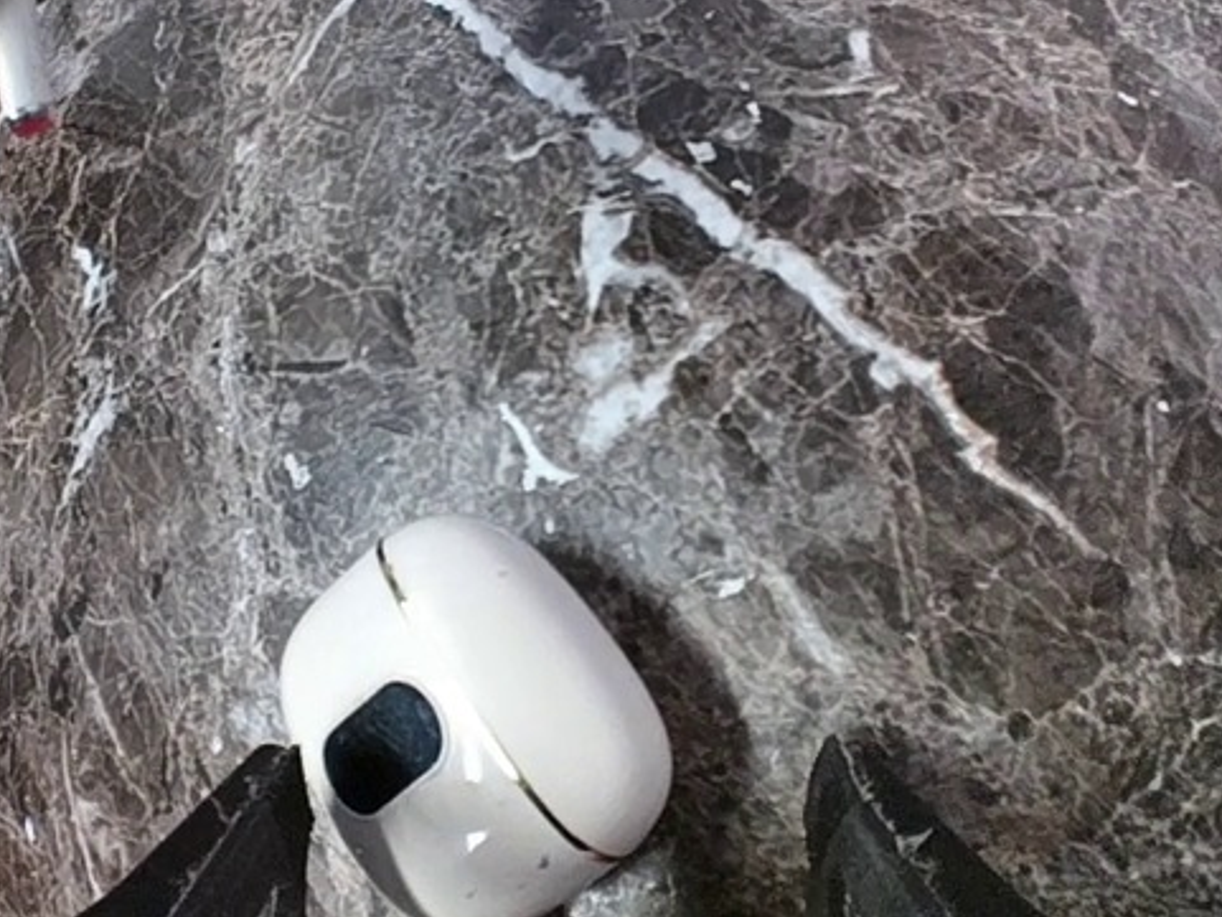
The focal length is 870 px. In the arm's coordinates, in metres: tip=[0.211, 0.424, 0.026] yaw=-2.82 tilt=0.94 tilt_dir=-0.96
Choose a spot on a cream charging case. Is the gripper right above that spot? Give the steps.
Cream charging case: pixel (481, 732)
Where the gripper would land: (558, 795)
Gap right in the image: about -0.006 m
Gap up in the image: about 0.007 m
Image right, in the arm's axes = (cos(yaw), sin(yaw)) = (cos(-2.82), sin(-2.82)) = (-0.949, -0.316)
Image up, in the arm's axes = (-sin(yaw), cos(yaw)) = (0.316, -0.949)
Move = gap right * image right + gap up * image up = -0.006 * (-0.949, -0.316) + 0.007 * (0.316, -0.949) = (0.008, -0.005) m
Target = tip + move = (0.211, 0.424) + (0.008, -0.005) = (0.219, 0.419) m
Distance to move = sqrt(0.008^2 + (-0.005)^2) = 0.009 m
Lined up (within 0.02 m)? 0.009 < 0.02, so yes
